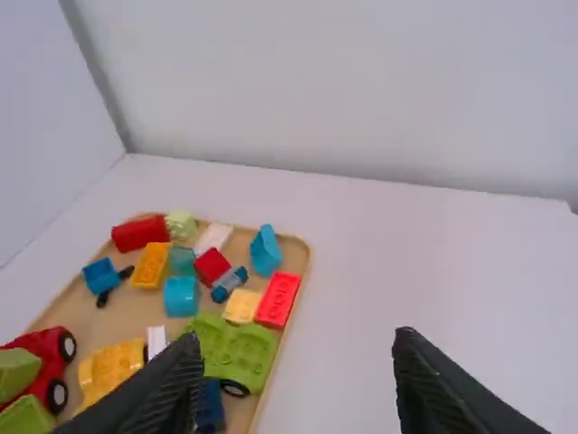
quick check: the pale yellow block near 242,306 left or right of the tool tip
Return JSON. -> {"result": "left"}
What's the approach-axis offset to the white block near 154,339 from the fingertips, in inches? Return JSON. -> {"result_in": 6.6}
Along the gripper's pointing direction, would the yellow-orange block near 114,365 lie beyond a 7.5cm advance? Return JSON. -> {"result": true}
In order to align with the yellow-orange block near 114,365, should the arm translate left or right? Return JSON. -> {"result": "left"}
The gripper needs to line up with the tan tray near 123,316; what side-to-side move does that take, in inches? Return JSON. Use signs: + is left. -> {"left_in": 7.5}
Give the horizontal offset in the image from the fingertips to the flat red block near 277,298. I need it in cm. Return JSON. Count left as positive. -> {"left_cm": 2.1}
